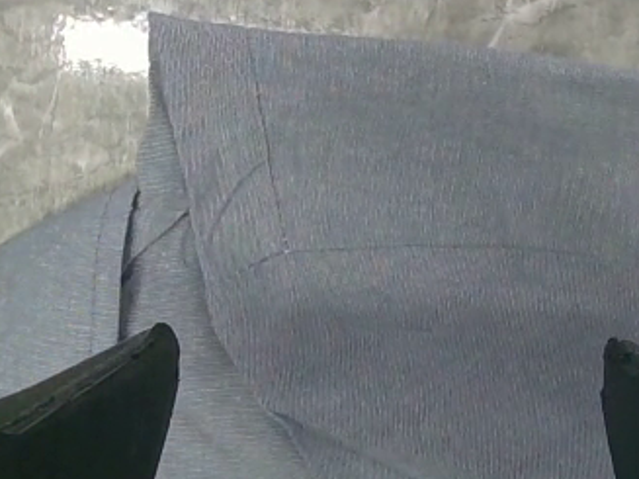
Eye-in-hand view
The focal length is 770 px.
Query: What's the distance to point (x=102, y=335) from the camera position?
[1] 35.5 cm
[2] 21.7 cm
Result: 2
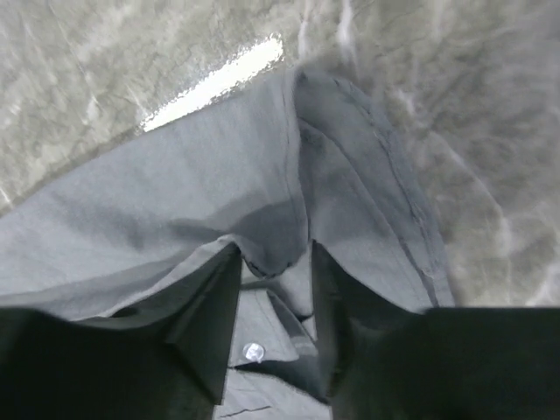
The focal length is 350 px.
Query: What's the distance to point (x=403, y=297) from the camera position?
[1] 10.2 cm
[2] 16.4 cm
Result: 2
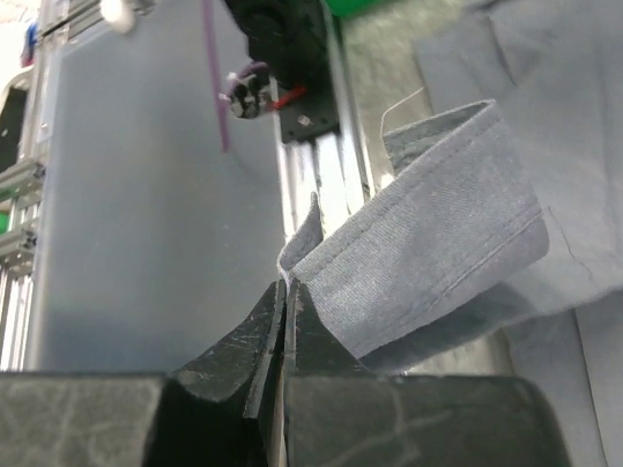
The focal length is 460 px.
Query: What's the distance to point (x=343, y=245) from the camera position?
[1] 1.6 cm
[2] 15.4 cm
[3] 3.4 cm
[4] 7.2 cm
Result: 2
